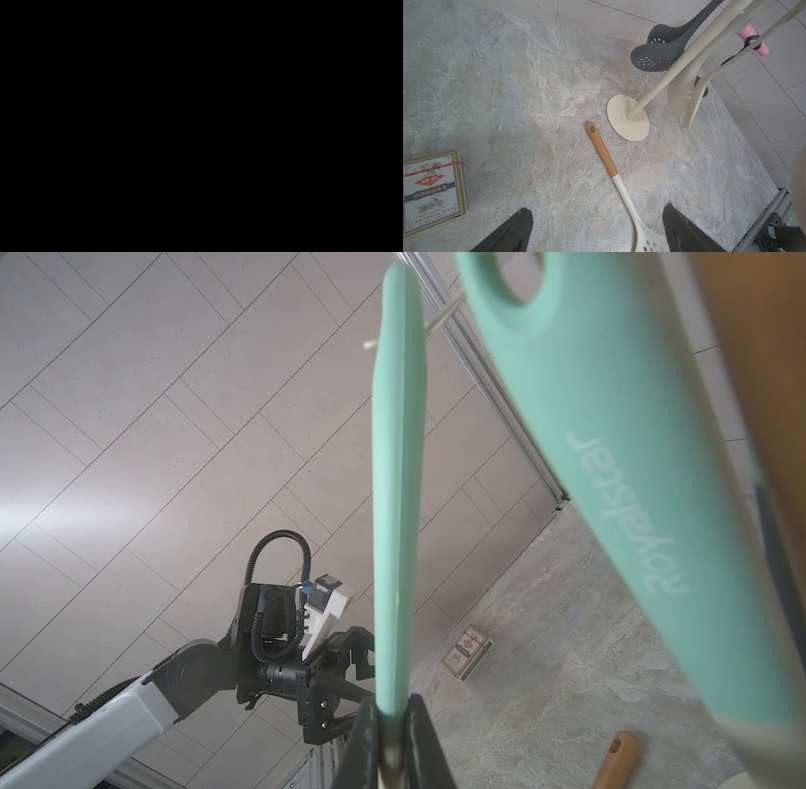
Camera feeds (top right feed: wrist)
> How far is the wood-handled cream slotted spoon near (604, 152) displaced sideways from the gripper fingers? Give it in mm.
Right: 12 mm.
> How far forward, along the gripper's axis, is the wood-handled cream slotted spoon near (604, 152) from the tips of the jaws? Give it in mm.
Around 188 mm.
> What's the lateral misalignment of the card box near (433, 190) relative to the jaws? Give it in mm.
Left: 212 mm.
